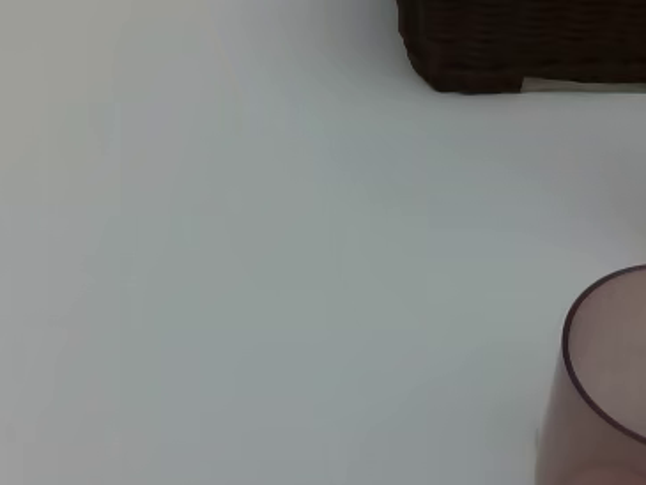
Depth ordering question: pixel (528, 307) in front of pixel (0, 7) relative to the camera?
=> Yes.
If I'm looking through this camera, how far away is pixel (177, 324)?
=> 45.8 cm or so.
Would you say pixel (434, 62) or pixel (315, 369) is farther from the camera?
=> That would be pixel (434, 62).
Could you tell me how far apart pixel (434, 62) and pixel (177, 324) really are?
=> ~18.8 cm
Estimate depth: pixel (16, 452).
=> Maybe 41.7 cm.
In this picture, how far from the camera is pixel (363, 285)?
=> 47.1 cm or so.
